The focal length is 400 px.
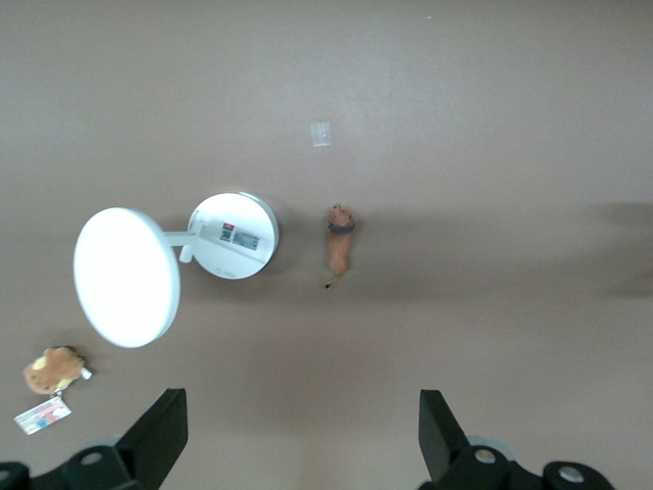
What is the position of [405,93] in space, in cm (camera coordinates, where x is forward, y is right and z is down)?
(50.7, 9.8, -20.1)

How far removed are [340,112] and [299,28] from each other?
0.114m

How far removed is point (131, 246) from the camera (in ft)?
1.041

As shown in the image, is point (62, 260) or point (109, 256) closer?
point (109, 256)

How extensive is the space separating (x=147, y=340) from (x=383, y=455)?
1.552 feet

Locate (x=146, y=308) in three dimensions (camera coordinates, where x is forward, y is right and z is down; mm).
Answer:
(320, -149, 48)

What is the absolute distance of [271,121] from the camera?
522 mm

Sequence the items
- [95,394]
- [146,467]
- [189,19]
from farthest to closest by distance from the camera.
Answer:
[95,394]
[189,19]
[146,467]

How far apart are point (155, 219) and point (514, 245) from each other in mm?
507

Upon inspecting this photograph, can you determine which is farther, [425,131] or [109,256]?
[425,131]

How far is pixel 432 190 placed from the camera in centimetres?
53.6

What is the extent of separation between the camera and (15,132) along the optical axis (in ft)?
1.769

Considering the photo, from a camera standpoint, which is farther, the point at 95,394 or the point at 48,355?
the point at 95,394

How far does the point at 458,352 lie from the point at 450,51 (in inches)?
16.41

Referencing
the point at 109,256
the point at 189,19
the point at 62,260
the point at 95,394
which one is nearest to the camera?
the point at 109,256

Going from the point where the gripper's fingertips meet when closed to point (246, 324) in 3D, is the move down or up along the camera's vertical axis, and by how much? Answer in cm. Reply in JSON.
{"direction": "down", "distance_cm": 5.0}

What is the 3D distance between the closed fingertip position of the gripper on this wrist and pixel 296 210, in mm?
405

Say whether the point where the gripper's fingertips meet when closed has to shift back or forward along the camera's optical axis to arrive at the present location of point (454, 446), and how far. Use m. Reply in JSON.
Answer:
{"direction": "back", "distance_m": 0.051}

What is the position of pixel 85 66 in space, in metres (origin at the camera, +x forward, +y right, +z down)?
(0.514, -0.321, -0.240)

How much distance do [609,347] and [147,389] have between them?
28.06 inches

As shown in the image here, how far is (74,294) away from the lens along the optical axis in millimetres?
595

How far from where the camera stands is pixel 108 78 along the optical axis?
0.517 meters

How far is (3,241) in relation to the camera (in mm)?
579

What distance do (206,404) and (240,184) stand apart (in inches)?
14.11

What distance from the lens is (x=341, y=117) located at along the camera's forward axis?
51.7 cm

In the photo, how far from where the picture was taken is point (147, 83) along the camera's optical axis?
20.32 inches

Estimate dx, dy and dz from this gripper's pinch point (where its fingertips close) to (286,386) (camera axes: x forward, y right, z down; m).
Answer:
(0.453, -0.058, 0.152)
